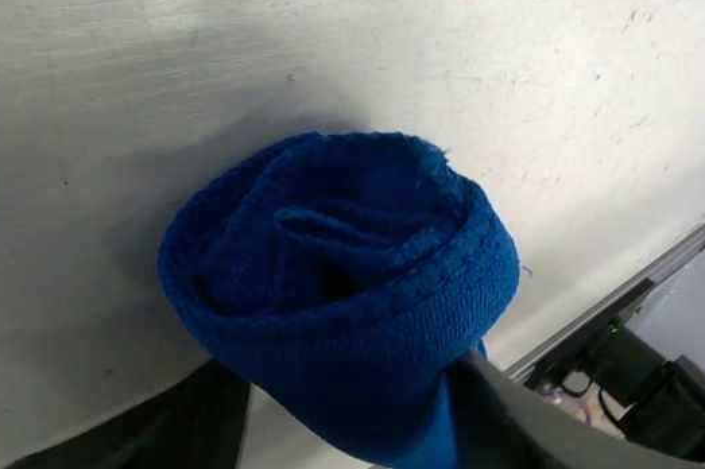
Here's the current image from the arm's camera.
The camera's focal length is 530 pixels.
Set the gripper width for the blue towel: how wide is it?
Something like 6.5 cm.
